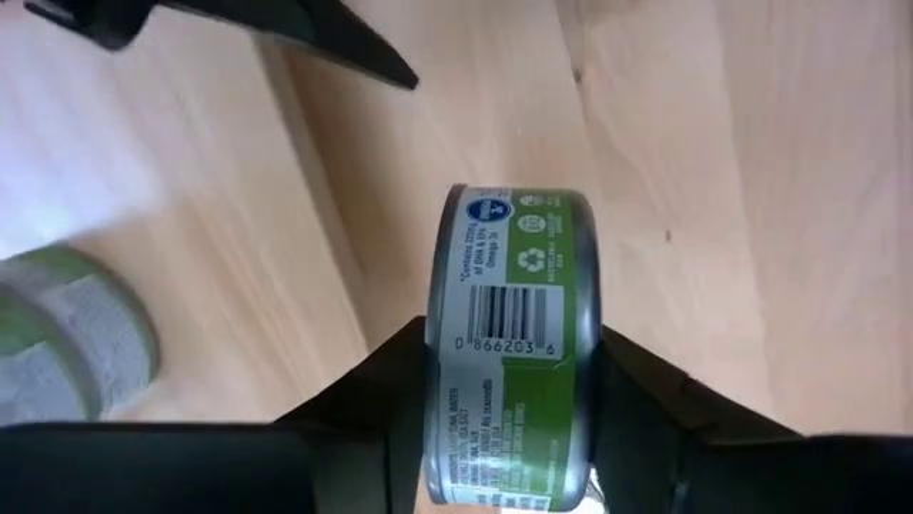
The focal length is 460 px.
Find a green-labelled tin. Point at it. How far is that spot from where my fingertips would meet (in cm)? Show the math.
Where the fingertips would meet: at (503, 342), depth ~ 11.0 cm
Green-labelled tin: at (517, 343), depth ~ 8.5 cm
Ahead = object depth - fingertip depth = 8.5 - 11.0 = -2.5 cm
Right of the fingertips ~ 0.0 cm
Down from the fingertips ~ -0.4 cm
Straight-line distance = sqrt(ahead**2 + right**2 + down**2) = sqrt((-2.5)**2 + 0.0**2 + (-0.4)**2) = 2.5 cm
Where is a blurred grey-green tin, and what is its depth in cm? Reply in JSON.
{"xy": [72, 343], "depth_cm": 19.1}
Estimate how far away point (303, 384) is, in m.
0.192
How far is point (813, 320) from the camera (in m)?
0.165
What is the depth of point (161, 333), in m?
0.209
